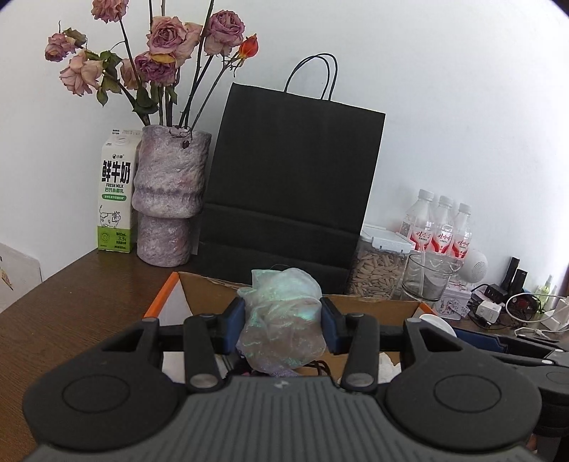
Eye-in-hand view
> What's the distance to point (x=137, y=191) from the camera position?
About 400 mm.
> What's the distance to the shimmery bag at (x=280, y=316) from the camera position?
About 131 mm.
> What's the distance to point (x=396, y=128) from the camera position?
About 483 mm.
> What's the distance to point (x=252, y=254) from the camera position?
About 431 mm.
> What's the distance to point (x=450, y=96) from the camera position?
About 458 mm.
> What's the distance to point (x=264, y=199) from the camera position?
About 413 mm.
